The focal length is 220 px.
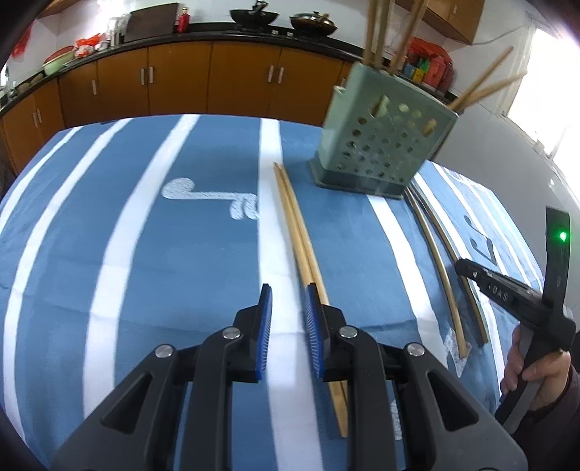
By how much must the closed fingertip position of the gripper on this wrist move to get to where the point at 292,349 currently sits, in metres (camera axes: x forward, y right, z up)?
(0.003, 0.002, -0.039)

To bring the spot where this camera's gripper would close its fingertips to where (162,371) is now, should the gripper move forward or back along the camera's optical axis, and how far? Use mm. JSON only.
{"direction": "back", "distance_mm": 78}

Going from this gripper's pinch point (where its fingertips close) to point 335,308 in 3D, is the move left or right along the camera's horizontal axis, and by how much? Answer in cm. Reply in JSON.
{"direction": "right", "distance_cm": 2.1}

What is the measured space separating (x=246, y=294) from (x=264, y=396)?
0.236 feet

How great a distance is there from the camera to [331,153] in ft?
0.714

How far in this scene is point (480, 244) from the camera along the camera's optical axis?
0.274m

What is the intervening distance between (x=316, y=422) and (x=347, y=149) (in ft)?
0.778

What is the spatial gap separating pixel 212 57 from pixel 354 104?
1201 millimetres

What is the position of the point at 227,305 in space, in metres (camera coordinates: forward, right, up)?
(0.143, -0.042, -0.047)

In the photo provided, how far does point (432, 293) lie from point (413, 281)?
0.028 m

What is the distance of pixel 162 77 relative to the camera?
0.869 metres

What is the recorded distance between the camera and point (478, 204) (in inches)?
14.84

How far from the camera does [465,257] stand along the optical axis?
0.780 feet

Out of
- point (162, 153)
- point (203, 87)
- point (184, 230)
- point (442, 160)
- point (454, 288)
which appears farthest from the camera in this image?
point (442, 160)

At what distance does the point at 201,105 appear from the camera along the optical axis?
1090mm

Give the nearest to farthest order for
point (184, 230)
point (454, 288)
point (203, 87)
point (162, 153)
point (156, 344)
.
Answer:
point (156, 344) < point (184, 230) < point (454, 288) < point (162, 153) < point (203, 87)

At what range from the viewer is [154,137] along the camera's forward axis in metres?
0.249

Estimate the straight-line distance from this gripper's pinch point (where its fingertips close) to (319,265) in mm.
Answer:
57

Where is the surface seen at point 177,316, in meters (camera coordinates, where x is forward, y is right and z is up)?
(0.129, -0.074, -0.053)

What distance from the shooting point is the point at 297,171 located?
258mm

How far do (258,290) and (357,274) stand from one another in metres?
0.085

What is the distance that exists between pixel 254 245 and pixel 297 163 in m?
0.140

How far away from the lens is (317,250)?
0.623 ft

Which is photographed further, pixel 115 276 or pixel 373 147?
pixel 373 147

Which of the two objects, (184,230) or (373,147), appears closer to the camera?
(184,230)

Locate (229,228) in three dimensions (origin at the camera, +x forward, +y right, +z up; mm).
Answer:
(184, -51, 7)

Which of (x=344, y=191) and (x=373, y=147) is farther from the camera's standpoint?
(x=344, y=191)
